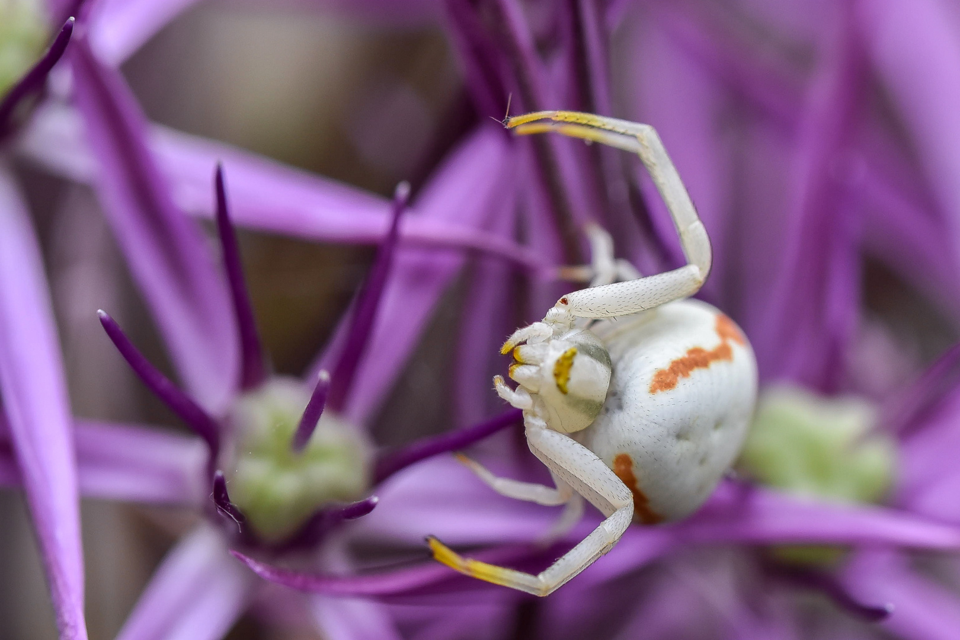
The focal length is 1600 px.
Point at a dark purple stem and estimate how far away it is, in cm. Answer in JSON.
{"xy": [368, 307], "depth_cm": 5.7}
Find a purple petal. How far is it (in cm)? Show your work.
Position in the image: (264, 192)
Endpoints: (22, 134), (552, 265)
Apparent size = √((552 − 22)² + (265 − 134)²) = 546 px
True size ≈ 2.1 cm
Distance from the camera = focal length × true size ÷ apparent size = 1600 × 2.1 ÷ 546 = 6.2 cm
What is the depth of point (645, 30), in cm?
7.9
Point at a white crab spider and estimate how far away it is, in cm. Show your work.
Position in the image: (623, 380)
Endpoints: (573, 576), (654, 131)
Apparent size = √((654 − 573)² + (576 − 131)²) = 452 px
True size ≈ 1.5 cm
Distance from the camera = focal length × true size ÷ apparent size = 1600 × 1.5 ÷ 452 = 5.3 cm
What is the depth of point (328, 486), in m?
0.06
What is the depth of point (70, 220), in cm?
6.5
